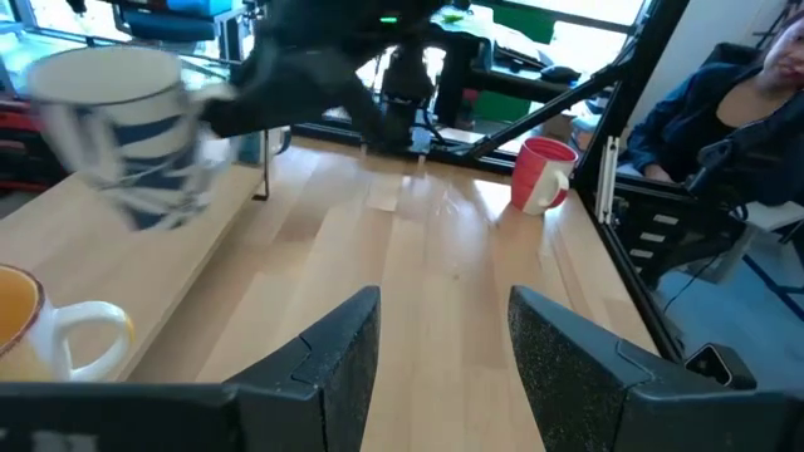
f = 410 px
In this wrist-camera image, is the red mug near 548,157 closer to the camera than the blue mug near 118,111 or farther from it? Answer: farther
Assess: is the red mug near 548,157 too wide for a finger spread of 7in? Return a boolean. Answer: false
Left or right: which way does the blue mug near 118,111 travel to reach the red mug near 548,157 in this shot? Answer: right
